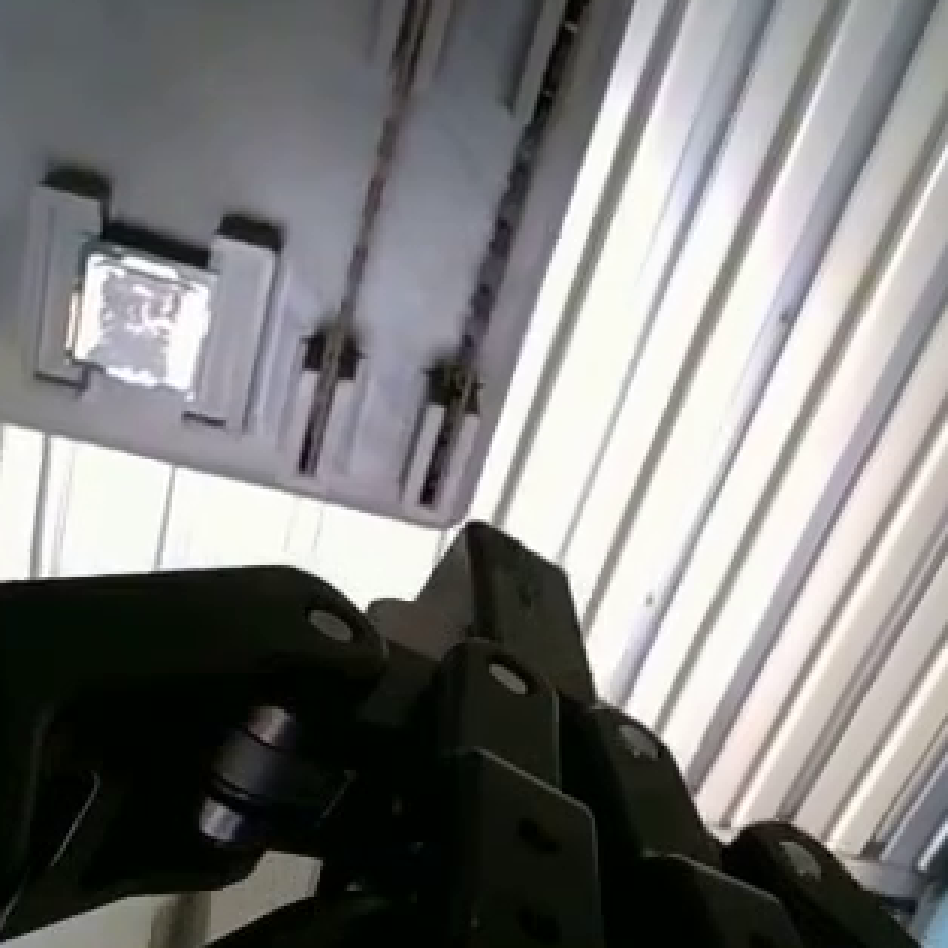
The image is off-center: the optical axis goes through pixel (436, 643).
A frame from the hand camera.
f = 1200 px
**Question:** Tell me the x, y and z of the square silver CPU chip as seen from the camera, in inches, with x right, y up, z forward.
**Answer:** (-3.2, 3.6, 12.8)

